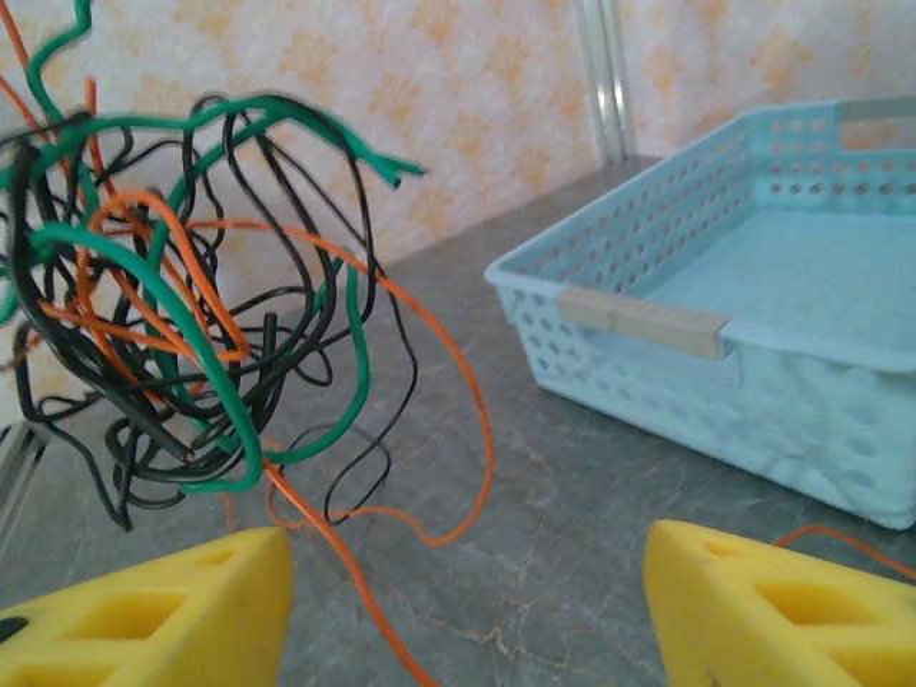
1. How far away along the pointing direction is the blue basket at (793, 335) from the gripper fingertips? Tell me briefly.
Roughly 94 mm.
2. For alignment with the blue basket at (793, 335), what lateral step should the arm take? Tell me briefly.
Just about 107 mm to the right.
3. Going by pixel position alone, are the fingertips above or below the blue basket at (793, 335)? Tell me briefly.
In the frame, the fingertips are below the blue basket at (793, 335).
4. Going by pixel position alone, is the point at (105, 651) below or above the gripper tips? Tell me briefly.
In the image, the point at (105, 651) is below the gripper tips.
